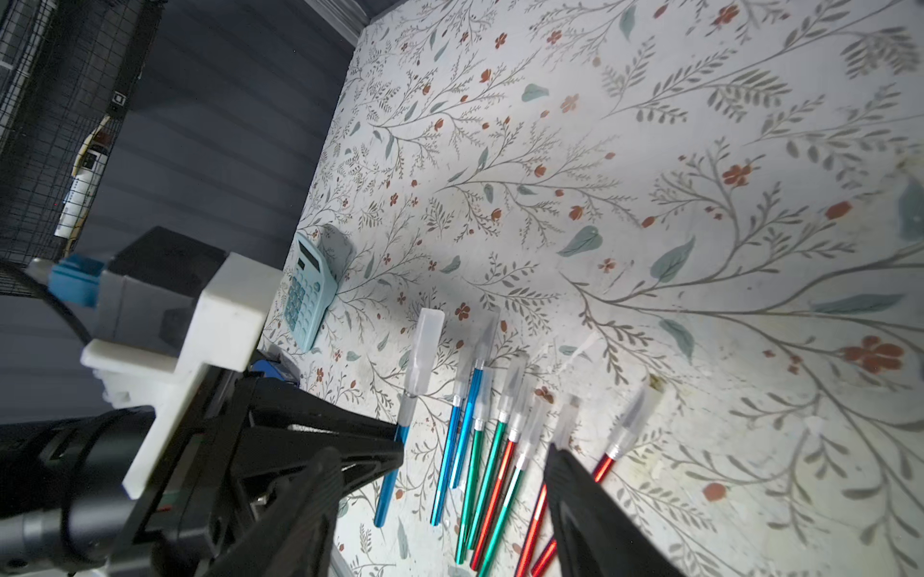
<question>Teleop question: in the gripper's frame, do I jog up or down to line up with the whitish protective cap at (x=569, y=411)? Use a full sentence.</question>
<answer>For pointing at the whitish protective cap at (x=569, y=411), the required vertical shift in the gripper frame is down.</answer>
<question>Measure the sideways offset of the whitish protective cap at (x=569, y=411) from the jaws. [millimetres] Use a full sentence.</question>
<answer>The off-center distance of the whitish protective cap at (x=569, y=411) from the gripper centerline is 84 mm right.</answer>
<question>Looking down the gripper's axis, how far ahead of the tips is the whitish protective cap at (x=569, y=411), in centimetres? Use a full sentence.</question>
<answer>In the pointing direction, the distance still to close between the jaws and the whitish protective cap at (x=569, y=411) is 10.3 cm.</answer>
